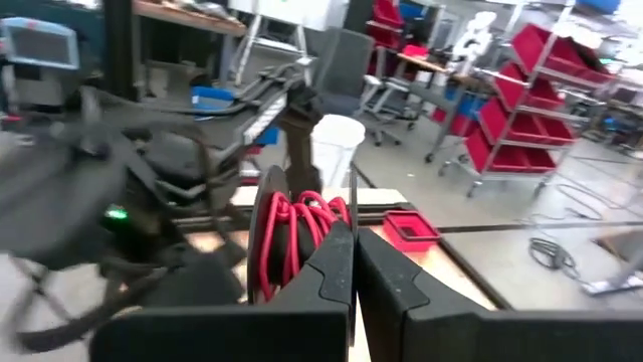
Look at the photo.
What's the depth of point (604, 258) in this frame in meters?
Approximately 2.74 m.

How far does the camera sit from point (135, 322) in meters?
Around 0.03 m.

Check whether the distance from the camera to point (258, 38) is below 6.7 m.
yes

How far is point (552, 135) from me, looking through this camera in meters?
Looks like 3.32 m.

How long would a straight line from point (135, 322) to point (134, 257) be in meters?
About 0.21 m, straight-line.

